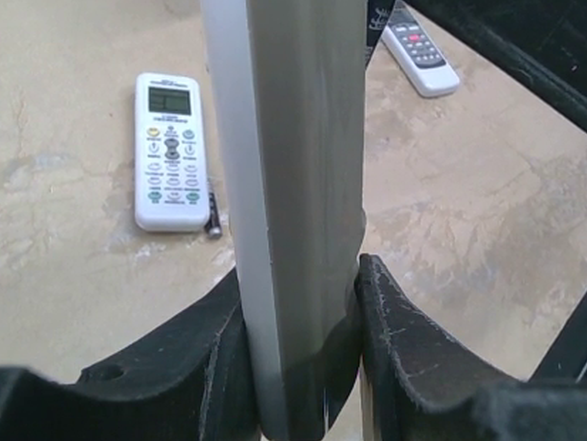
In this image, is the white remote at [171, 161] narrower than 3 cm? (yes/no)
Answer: No.
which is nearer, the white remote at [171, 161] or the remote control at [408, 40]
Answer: The white remote.
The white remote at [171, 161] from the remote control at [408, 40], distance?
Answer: 30.9 cm.
